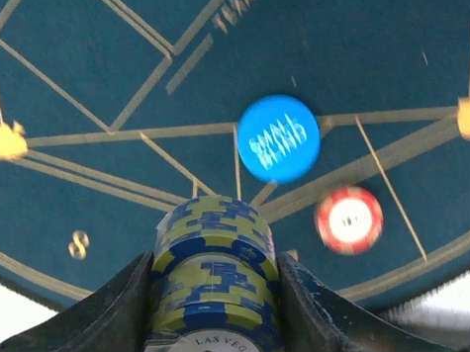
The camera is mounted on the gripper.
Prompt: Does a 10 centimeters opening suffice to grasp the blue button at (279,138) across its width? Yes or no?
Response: yes

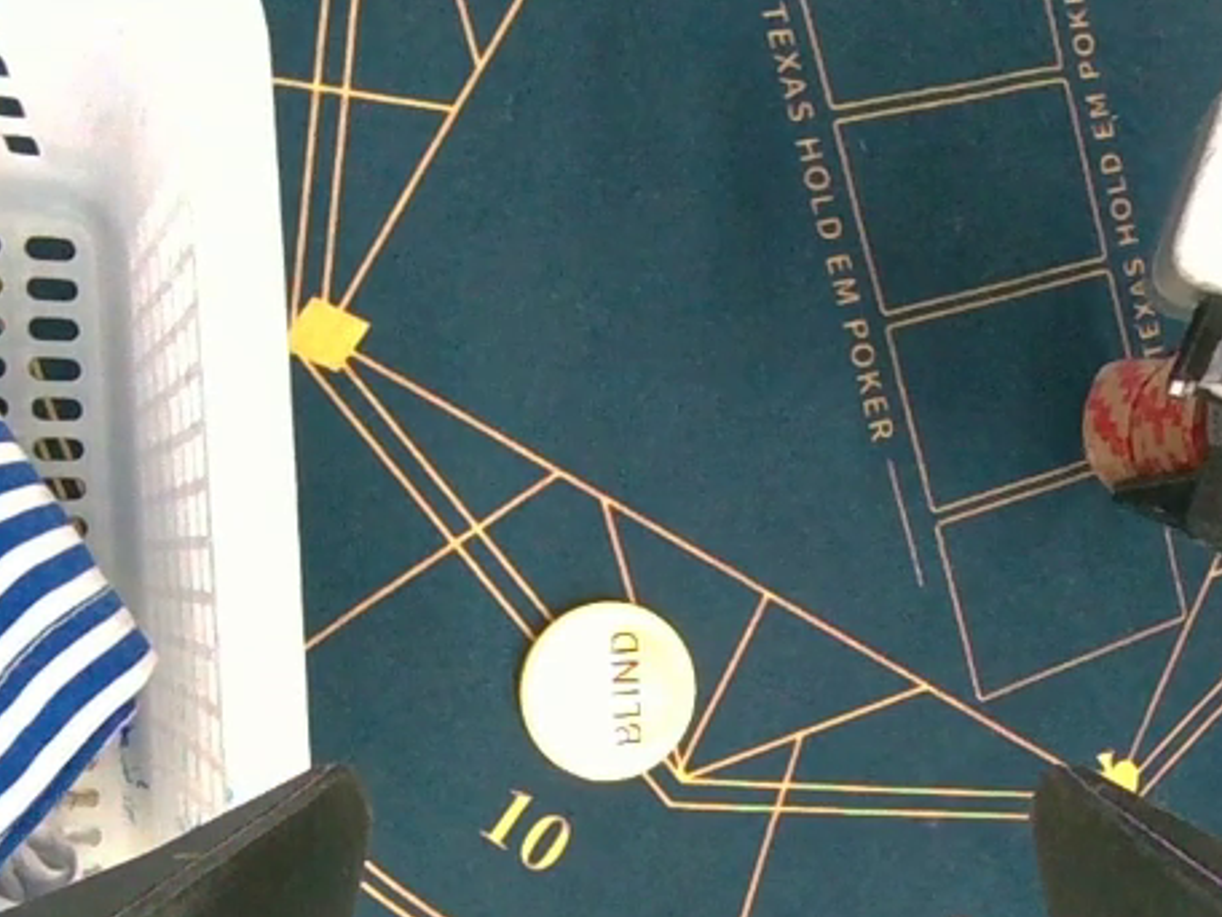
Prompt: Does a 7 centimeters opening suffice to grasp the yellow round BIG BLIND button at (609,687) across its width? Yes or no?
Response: yes

